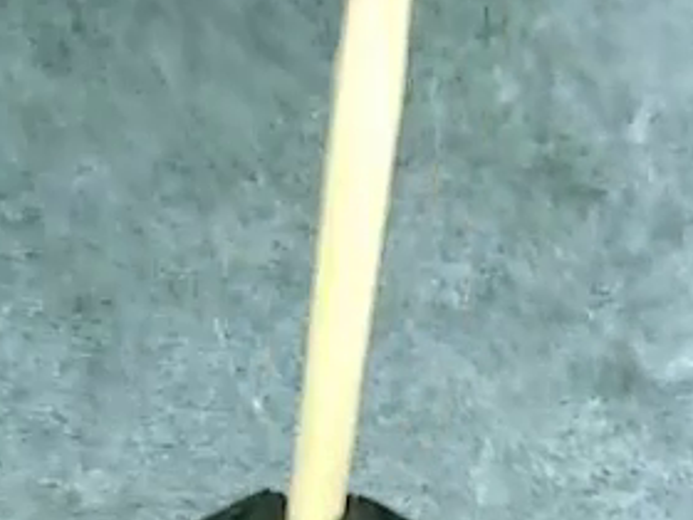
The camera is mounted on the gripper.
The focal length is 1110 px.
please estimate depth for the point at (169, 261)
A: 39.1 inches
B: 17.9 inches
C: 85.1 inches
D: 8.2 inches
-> D
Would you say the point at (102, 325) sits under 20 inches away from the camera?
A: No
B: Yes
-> B
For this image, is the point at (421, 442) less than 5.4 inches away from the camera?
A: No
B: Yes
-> A
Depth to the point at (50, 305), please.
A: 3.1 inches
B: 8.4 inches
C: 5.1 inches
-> B
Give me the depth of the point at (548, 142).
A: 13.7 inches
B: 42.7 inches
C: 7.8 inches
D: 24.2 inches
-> C
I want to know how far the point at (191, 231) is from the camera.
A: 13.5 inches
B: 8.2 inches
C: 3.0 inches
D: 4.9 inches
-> B
